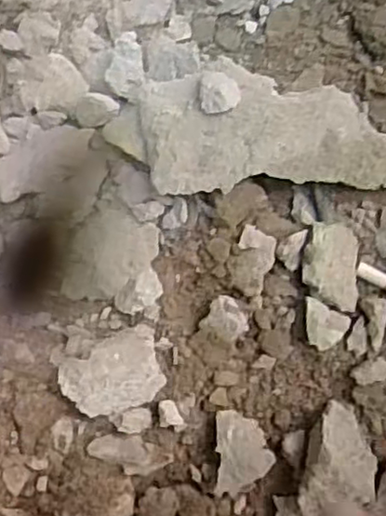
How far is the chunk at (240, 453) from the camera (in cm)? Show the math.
Edges: (232, 410), (232, 497)
Physical size ≈ 4.5 cm
Size in the image = 497 - 410 = 87 px
Focal length ≈ 670 px
Depth = focal length * physical size / size in the image = 670 * 4.5 / 87 = 34.7 cm
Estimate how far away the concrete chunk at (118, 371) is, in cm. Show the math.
Edges: (61, 393), (157, 358)
Physical size ≈ 5.4 cm
Size in the image = sqrt((157 - 61)^2 + (393 - 358)^2) = 102 px
Depth = focal length * physical size / size in the image = 670 * 5.4 / 102 = 35.5 cm
